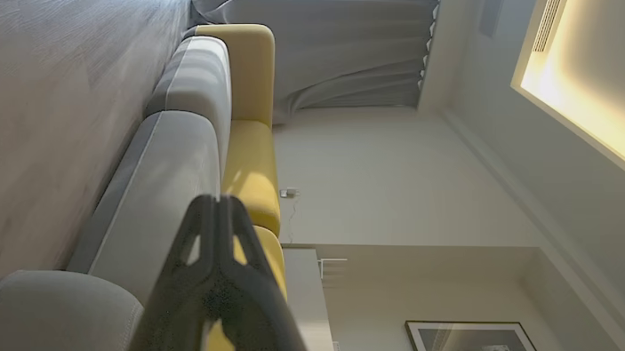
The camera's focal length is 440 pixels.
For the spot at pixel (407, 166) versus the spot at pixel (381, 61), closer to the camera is the spot at pixel (407, 166).
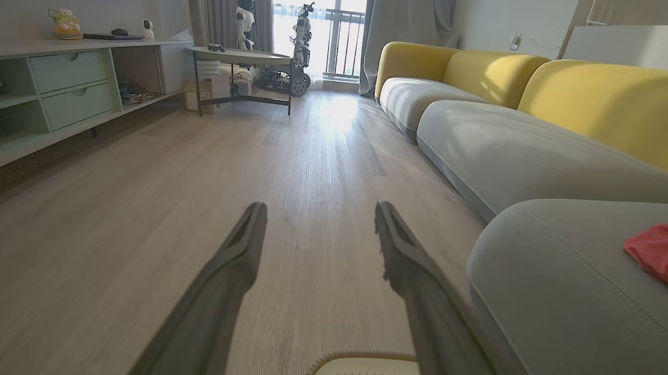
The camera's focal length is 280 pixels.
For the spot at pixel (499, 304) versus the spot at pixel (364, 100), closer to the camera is the spot at pixel (499, 304).
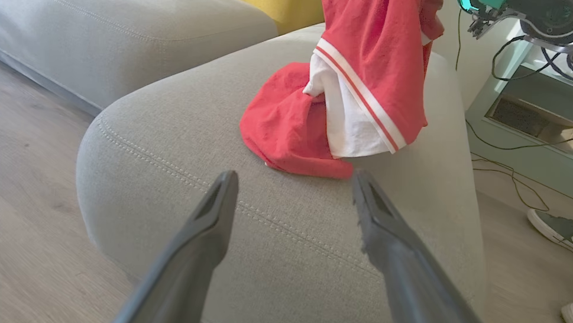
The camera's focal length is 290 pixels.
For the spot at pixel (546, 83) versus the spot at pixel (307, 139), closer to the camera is the spot at pixel (307, 139).
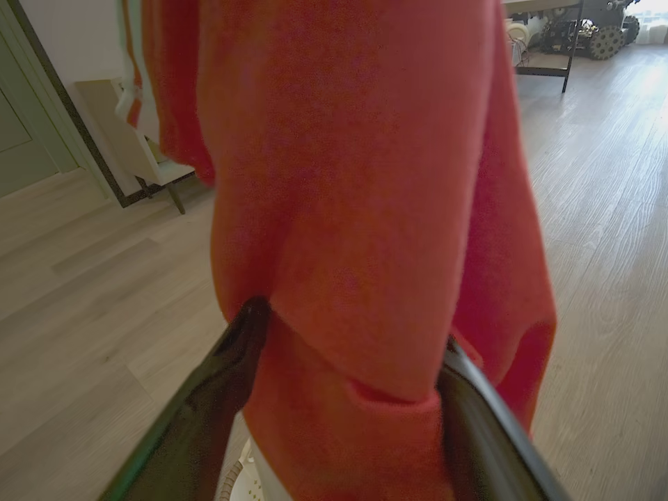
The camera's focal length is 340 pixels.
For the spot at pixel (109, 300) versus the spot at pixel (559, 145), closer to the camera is the spot at pixel (109, 300).
